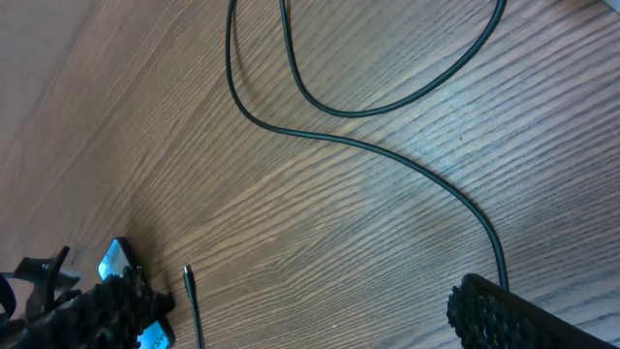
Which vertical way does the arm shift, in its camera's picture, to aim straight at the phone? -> Down.
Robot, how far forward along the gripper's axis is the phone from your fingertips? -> 6.9 inches.
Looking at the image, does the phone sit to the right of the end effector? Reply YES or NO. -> NO.
